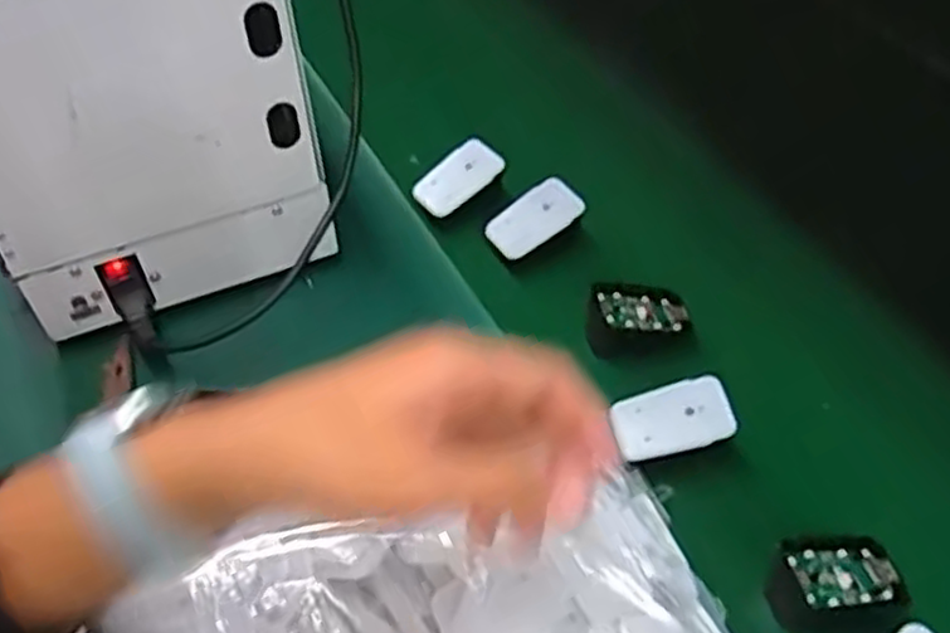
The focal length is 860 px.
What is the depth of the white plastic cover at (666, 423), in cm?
51.8
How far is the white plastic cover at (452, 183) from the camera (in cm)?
66.9
